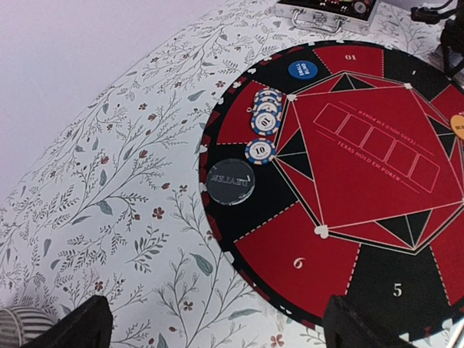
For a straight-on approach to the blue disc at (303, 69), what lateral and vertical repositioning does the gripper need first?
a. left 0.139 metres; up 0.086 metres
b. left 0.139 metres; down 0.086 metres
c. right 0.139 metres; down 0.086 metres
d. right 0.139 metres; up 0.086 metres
d

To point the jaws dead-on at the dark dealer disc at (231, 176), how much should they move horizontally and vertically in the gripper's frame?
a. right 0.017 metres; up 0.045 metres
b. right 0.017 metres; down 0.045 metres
b

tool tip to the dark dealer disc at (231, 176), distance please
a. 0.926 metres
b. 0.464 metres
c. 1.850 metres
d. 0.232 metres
d

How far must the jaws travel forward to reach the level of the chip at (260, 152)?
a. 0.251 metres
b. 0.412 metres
a

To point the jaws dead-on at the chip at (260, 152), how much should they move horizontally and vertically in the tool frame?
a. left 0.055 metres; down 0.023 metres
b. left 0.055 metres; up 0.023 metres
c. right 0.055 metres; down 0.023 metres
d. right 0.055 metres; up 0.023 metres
c

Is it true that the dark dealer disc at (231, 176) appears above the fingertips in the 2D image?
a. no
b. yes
b

